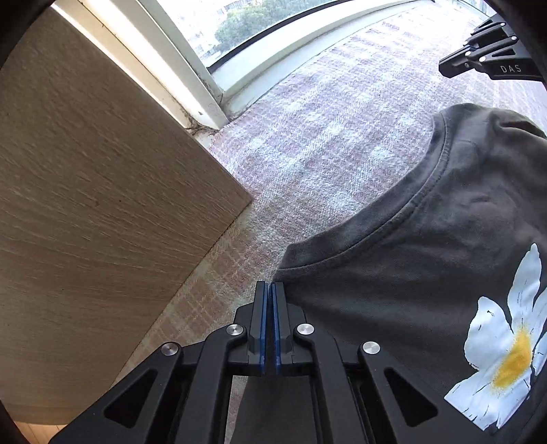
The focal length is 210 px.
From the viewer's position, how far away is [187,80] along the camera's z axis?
0.191 meters

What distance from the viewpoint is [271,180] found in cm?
23.3

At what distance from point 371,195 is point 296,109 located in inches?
5.90

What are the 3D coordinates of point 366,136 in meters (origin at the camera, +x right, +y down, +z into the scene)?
(0.107, -0.099, 0.213)

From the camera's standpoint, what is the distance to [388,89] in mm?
221

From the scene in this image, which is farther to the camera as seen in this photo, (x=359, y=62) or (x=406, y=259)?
(x=359, y=62)

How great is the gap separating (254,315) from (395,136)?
23.6 centimetres

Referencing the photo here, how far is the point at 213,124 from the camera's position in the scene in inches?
10.70

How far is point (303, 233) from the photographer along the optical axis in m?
0.205

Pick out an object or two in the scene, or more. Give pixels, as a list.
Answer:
- wood-grain furniture panel (95, 191)

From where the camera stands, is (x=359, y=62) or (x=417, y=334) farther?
(x=359, y=62)

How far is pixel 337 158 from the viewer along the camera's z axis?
8.55 inches

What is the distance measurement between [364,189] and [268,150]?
0.120m

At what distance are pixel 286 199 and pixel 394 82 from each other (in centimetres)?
24.9

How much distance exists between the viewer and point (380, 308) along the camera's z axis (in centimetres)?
14.3

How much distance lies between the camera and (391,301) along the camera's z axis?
0.142 m

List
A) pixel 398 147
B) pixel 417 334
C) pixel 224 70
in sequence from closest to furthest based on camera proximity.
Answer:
pixel 417 334 → pixel 398 147 → pixel 224 70

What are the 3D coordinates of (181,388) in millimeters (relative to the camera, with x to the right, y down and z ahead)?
(-34, 61, 54)
